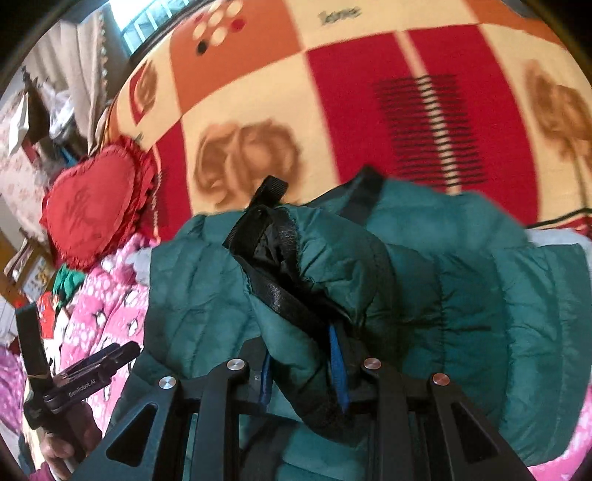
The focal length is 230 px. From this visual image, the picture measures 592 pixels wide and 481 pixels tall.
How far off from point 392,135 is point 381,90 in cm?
6.2

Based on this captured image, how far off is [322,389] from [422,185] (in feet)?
0.686

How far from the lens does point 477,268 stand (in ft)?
0.483

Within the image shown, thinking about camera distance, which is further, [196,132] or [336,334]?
[196,132]

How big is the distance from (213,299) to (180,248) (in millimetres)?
110

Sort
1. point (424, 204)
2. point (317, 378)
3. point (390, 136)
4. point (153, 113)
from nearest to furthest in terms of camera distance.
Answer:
1. point (317, 378)
2. point (424, 204)
3. point (390, 136)
4. point (153, 113)

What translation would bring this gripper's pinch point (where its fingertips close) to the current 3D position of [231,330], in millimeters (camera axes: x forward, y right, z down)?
(75, -64, 28)

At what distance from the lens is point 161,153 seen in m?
0.401

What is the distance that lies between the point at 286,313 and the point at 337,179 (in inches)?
8.76

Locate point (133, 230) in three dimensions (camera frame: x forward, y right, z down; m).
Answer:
(0.442, -0.394, -0.076)

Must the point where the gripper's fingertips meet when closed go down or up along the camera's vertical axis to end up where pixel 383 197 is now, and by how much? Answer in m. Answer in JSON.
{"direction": "up", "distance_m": 0.100}

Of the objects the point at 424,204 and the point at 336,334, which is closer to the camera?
the point at 336,334

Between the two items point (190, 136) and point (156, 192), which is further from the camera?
point (156, 192)

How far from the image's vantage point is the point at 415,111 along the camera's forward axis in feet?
0.647

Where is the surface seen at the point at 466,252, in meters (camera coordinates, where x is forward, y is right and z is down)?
(0.159, 0.147, -0.008)

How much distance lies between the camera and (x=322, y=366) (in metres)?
0.088

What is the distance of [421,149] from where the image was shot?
21.3 cm

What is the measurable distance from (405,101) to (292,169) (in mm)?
173

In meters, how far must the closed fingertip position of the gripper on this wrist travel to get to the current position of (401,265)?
0.085

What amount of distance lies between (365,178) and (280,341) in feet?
0.618

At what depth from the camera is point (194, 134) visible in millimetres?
329

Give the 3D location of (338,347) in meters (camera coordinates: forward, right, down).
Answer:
(0.084, 0.016, 0.033)

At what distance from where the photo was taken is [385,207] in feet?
0.674

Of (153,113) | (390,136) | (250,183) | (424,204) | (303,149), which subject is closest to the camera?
(424,204)

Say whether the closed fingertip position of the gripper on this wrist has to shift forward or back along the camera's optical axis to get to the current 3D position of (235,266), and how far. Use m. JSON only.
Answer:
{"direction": "forward", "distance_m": 0.102}

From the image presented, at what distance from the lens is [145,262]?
0.367 m

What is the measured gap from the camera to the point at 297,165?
278 millimetres
